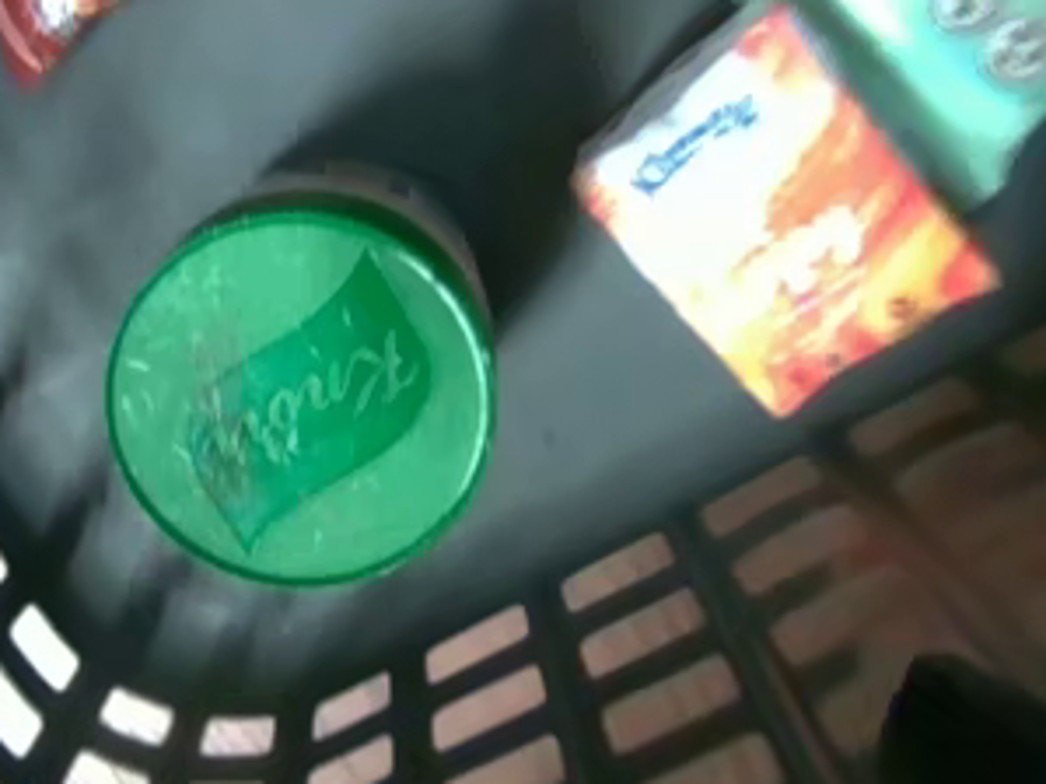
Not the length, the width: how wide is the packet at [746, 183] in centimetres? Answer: about 5.2cm
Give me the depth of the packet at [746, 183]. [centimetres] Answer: about 22.7cm
